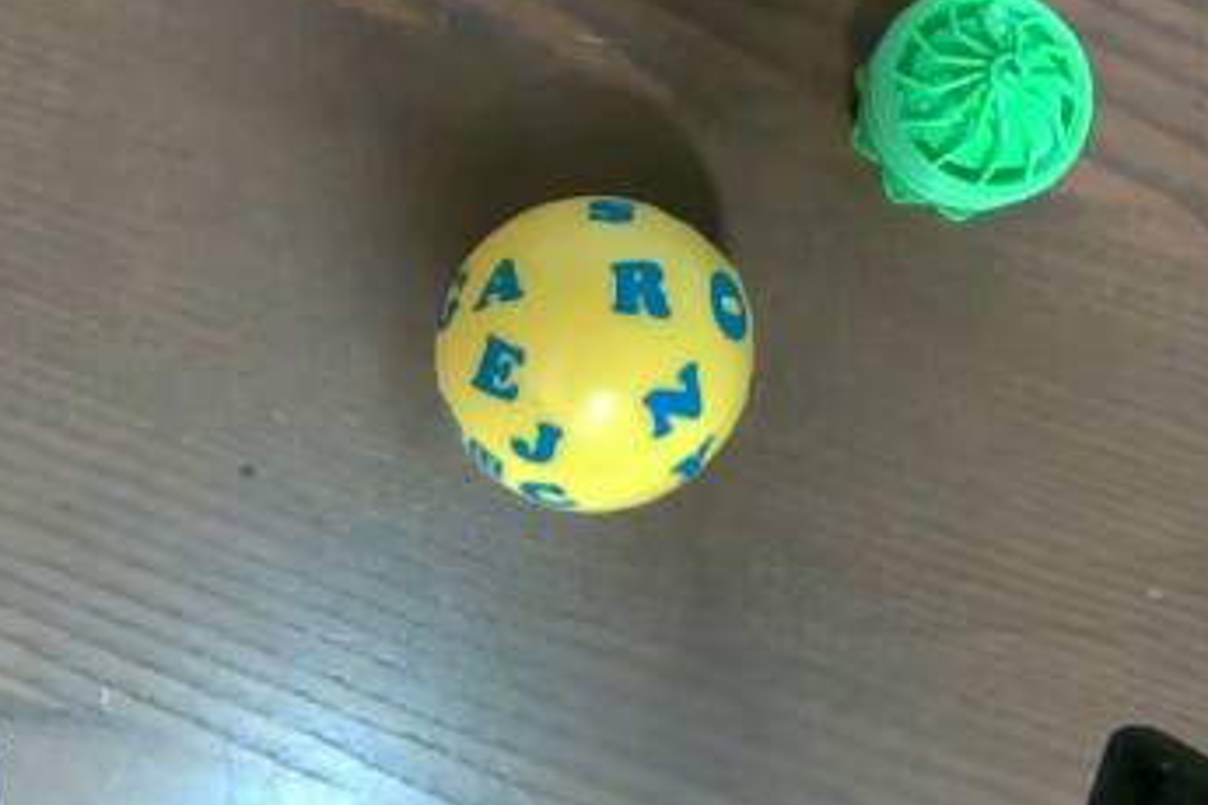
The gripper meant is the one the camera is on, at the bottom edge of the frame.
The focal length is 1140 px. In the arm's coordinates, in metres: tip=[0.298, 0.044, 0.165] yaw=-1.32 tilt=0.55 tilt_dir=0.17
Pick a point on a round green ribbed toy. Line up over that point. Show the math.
Round green ribbed toy: pixel (975, 124)
Going straight down, the gripper lands at: (481, 594)
Gap right in the picture ≈ 0.108 m
Gap up in the picture ≈ 0.109 m
Picture right, in the arm's axes = (cos(yaw), sin(yaw)) = (cos(-1.32), sin(-1.32)) = (0.248, -0.969)
Picture up, in the arm's axes = (-sin(yaw), cos(yaw)) = (0.969, 0.248)
Move = gap right · picture right + gap up · picture up = 0.108 · (0.248, -0.969) + 0.109 · (0.969, 0.248) = (0.132, -0.078) m
Target = tip + move = (0.298, 0.044) + (0.132, -0.078) = (0.430, -0.034) m
Length of the move = √(0.132² + (-0.078)²) = 0.153 m
Lined up before moving (within 0.02 m)? 0.153 ≥ 0.02, so no
